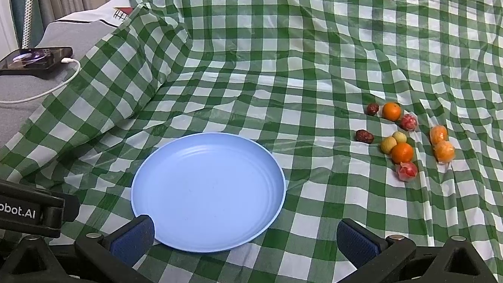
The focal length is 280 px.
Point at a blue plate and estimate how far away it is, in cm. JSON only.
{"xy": [211, 190], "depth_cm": 37.2}
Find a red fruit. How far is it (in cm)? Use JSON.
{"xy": [407, 170], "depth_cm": 36.5}
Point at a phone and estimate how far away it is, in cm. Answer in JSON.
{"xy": [38, 61], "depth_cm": 33.9}
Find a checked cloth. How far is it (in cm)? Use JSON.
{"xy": [272, 19], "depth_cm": 60.1}
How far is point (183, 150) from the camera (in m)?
0.413
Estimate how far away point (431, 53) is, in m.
0.539
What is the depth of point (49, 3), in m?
0.677
